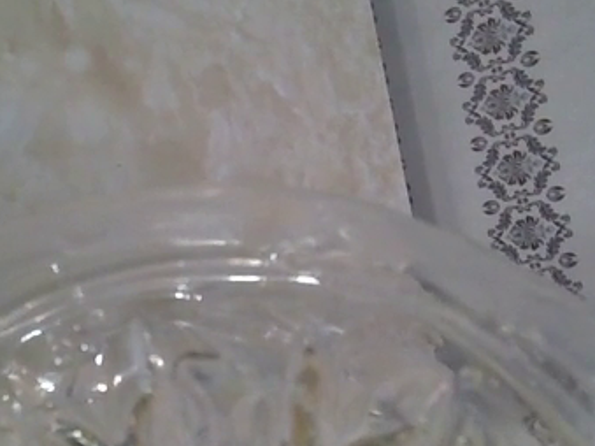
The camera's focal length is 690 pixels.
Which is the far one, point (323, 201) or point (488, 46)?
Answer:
Point (488, 46), I'd say.
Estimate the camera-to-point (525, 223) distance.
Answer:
Close to 65.2 cm.
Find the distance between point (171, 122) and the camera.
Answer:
Estimated at 36.6 cm.
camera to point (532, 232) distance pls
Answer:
Roughly 64.9 cm.
